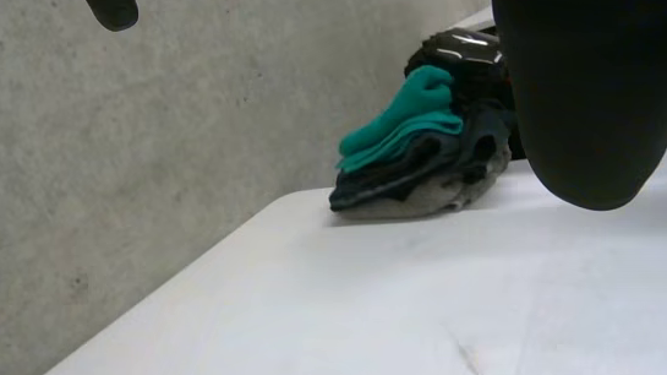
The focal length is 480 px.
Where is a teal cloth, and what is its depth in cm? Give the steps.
Position in the image: (417, 109)
Opposite edges: (348, 135), (451, 96)
Apparent size = √((451 − 348)² + (135 − 96)²) = 110 px
True size ≈ 15.3 cm
Depth = focal length × true size ÷ apparent size = 480 × 15.3 ÷ 110 = 66.8 cm
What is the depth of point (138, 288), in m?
0.714
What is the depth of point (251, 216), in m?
0.919
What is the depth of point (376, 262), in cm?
56.2
